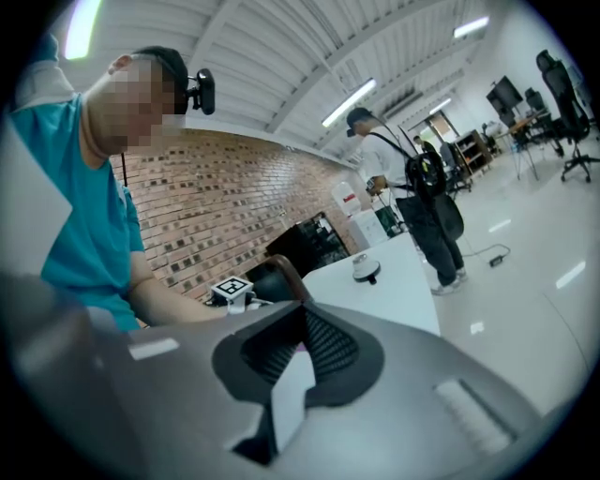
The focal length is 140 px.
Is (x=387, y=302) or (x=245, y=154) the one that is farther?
(x=245, y=154)

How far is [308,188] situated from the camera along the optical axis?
204.2 centimetres

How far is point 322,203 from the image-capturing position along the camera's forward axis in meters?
2.136

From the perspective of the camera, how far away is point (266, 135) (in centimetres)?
194.5

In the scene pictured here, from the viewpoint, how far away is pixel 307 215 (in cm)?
171.3

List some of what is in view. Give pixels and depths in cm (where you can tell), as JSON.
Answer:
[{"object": "person", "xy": [412, 198]}, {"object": "kettle", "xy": [366, 269], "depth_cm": 38.7}]

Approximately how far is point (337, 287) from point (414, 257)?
0.264m

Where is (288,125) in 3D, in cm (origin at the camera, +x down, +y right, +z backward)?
(-211.7, -24.1, -235.5)

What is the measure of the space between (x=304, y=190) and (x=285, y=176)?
12.80 inches

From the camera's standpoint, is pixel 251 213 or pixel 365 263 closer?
pixel 365 263

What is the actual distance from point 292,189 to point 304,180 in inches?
17.32

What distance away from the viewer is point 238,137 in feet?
4.835

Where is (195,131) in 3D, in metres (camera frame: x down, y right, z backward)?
(-1.051, -1.077, -1.063)

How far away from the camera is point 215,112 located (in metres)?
1.373

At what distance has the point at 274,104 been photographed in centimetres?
176.0

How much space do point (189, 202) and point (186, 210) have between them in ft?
0.223

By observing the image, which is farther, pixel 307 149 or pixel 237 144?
pixel 307 149

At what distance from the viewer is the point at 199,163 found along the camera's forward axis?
988mm
